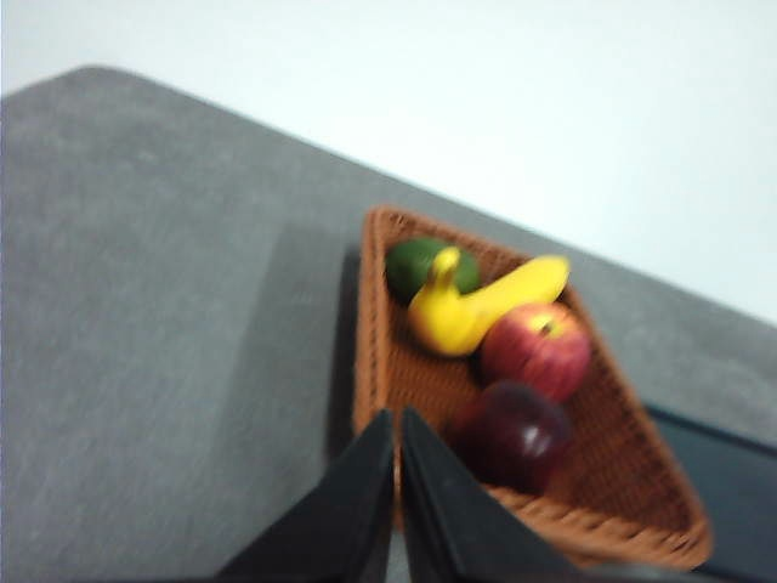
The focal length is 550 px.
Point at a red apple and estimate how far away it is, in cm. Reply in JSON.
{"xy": [537, 347], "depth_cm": 35.4}
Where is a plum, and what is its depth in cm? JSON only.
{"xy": [516, 432], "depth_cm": 28.6}
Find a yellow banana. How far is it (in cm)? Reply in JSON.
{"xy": [480, 307], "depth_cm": 39.9}
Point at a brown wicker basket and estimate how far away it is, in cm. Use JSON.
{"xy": [631, 511], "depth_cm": 31.3}
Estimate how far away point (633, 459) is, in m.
0.33
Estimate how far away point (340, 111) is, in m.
0.69
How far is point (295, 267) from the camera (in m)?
0.45
